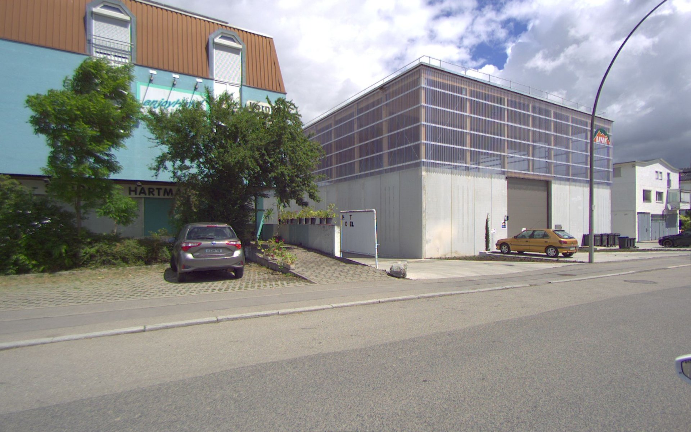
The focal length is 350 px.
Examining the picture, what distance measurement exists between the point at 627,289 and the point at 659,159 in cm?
5376

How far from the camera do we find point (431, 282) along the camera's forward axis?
9.19 m

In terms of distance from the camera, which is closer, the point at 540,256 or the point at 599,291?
the point at 599,291

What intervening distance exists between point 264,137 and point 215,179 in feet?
8.79

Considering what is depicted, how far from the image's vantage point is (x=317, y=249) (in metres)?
14.1

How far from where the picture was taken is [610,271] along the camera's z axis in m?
12.4

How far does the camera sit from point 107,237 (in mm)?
12219

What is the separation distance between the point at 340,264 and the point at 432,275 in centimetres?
279

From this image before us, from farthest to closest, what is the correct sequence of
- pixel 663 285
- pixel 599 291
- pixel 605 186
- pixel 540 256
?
pixel 605 186 → pixel 540 256 → pixel 663 285 → pixel 599 291

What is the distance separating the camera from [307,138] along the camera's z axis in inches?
570

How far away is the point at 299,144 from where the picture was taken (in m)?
13.4

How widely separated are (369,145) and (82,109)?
33166 millimetres

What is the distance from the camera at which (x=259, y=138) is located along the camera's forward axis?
1272cm

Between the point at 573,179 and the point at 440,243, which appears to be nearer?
the point at 440,243

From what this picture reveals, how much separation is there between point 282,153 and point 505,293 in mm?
10533

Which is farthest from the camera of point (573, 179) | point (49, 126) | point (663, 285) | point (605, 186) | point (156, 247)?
point (605, 186)

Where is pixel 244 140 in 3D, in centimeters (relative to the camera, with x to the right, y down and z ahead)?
(-367, -265, 1256)

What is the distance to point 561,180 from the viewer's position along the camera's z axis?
3281 centimetres

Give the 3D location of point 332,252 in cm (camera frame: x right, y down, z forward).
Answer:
(-59, 124, 1335)

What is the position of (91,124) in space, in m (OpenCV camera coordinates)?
(-8.73, -3.06, 12.04)

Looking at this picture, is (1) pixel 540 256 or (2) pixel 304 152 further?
(1) pixel 540 256

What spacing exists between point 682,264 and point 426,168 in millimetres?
13685

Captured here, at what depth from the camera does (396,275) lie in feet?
33.5
